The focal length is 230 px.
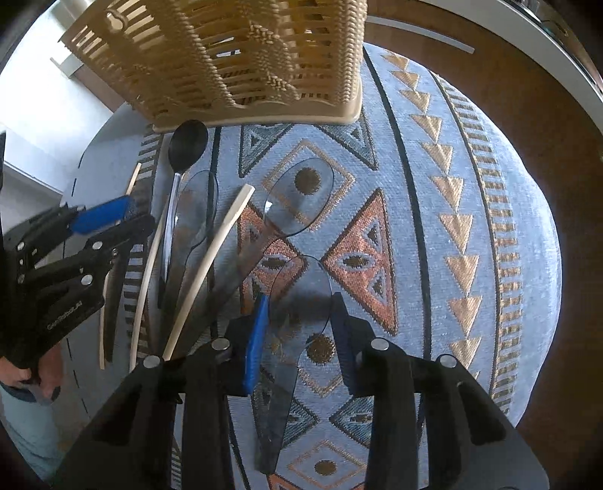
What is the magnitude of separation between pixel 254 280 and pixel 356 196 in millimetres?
83

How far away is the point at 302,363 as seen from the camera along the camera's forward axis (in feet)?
0.428

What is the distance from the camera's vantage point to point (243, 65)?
99mm

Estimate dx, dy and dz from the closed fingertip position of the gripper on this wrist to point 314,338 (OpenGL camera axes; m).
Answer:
(0.007, -0.019, -0.003)

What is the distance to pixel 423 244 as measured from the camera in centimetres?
13.2

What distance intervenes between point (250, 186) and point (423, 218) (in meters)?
0.115

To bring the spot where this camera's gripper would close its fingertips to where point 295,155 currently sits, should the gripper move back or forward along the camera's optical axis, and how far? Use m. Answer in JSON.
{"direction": "forward", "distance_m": 0.022}

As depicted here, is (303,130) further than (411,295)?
Yes

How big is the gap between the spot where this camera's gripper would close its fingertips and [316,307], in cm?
1.0

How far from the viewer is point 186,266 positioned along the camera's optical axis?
0.150 metres

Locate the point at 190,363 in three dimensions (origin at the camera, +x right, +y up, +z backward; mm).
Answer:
(-38, -41, -66)

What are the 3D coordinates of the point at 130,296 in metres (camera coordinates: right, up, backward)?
(-0.142, -0.043, -0.153)

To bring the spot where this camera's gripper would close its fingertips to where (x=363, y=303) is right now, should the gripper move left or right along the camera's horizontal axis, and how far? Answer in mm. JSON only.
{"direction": "right", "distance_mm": 36}

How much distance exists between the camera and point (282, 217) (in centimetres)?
14.6

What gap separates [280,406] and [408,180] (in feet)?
0.567

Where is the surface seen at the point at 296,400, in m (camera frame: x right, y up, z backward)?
(-0.003, -0.101, -0.127)

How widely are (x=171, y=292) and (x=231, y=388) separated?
11.3cm

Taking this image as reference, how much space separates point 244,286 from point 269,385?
0.068 metres

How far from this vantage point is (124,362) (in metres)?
0.143

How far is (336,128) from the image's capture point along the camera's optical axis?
15.0cm

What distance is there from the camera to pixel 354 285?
0.440 feet

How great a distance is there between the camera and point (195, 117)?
0.503 feet

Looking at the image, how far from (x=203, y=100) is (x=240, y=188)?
0.242ft

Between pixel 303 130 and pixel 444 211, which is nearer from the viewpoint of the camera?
pixel 444 211
